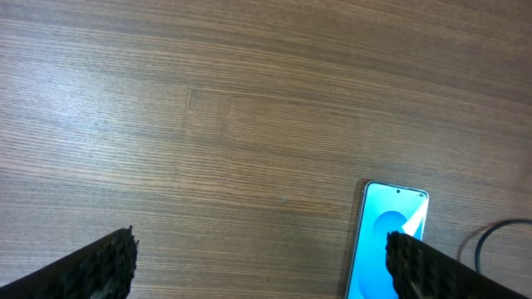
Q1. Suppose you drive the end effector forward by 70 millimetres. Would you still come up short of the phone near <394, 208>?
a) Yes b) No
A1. a) Yes

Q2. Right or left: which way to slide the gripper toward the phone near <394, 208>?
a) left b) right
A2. b) right

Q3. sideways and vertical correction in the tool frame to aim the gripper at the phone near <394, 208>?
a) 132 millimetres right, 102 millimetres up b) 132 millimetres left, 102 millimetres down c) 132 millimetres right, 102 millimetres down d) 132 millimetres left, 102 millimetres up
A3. c) 132 millimetres right, 102 millimetres down

